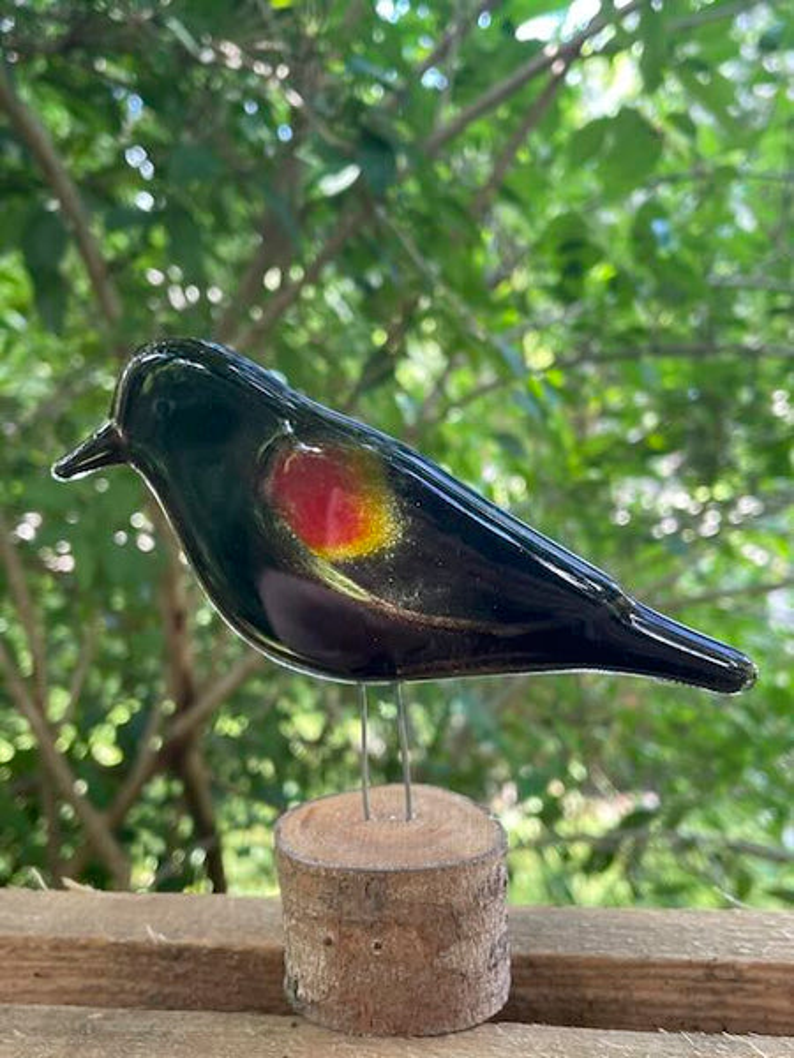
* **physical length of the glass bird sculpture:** 16.1 centimeters
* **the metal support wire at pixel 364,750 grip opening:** 0.2 centimeters
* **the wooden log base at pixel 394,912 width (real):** 5.4 centimeters
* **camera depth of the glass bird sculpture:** 34.5 centimeters
